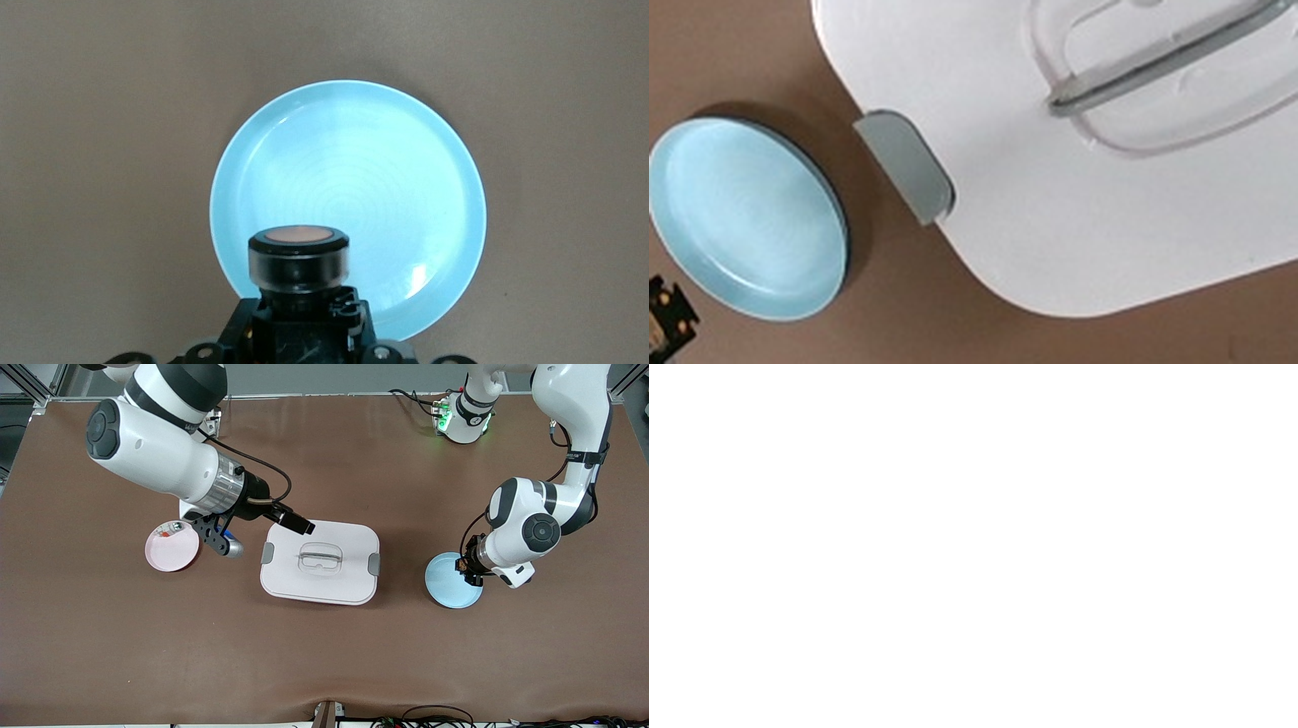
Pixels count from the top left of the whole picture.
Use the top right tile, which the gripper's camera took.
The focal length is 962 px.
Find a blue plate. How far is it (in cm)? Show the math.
Location: (752, 222)
Endpoints: (666, 133), (830, 298)
Span in pixels = sqrt((830 - 666)^2 + (298 - 133)^2) = 233 px
True span: about 18.6 cm
Distance = focal length * true span / span in pixels = 962 * 18.6 / 233 = 76.8 cm
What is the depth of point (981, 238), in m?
0.500
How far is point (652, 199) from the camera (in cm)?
79.7
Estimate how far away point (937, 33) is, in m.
0.452
